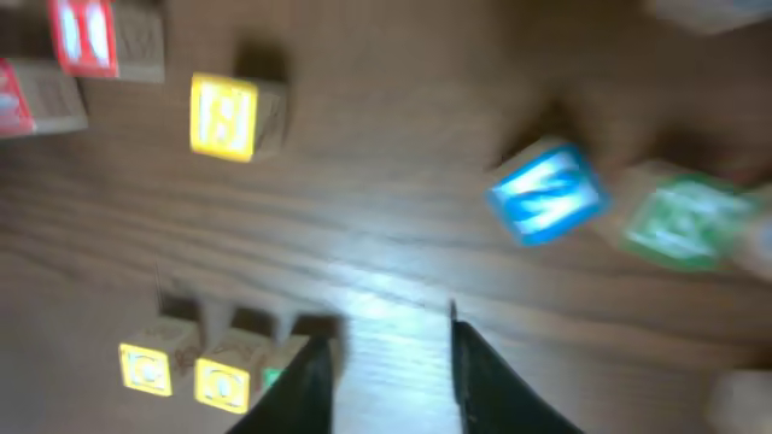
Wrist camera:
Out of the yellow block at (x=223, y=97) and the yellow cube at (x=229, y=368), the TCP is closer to the yellow block.
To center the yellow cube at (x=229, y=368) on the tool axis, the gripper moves 0.080 m to the left and 0.087 m down.
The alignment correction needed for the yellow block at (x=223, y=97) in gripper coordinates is 0.065 m to the left and 0.049 m up.
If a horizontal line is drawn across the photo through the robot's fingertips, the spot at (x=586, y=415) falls below it.
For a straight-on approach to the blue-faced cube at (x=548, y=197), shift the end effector 0.061 m to the right and 0.017 m up.
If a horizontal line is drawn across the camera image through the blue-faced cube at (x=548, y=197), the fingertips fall below it.
